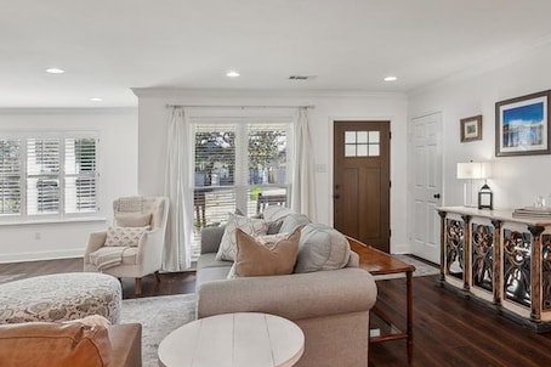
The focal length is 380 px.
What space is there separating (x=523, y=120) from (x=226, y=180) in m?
3.64

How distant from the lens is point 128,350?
1.50 meters

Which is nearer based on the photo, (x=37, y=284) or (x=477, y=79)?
(x=37, y=284)

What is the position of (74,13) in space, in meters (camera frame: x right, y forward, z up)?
(-1.41, 2.67, 1.19)

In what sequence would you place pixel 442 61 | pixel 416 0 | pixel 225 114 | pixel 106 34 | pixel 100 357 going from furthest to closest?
pixel 225 114 → pixel 442 61 → pixel 106 34 → pixel 416 0 → pixel 100 357

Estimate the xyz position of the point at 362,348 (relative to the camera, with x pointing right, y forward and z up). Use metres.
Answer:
(0.51, 2.22, -0.95)

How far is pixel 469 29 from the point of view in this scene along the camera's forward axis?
3.01 m

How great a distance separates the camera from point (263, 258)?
89.3 inches

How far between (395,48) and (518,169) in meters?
1.73

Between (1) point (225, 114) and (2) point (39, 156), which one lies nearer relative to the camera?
(1) point (225, 114)

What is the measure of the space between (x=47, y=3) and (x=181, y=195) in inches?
119

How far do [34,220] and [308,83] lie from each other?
4895mm

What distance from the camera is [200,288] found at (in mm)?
2073

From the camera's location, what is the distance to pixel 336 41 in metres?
3.28

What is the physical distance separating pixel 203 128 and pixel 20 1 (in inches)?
116

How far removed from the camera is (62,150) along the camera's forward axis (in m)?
6.33

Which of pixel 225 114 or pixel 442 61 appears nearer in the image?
pixel 442 61

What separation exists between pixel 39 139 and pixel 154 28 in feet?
14.6

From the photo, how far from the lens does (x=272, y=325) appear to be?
1.83m

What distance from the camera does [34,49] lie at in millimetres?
3445

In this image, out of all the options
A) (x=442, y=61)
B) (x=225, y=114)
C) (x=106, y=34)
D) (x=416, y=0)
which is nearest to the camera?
(x=416, y=0)

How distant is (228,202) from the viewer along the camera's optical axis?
5.41 meters

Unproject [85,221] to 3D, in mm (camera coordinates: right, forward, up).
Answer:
(-3139, 6415, -623)
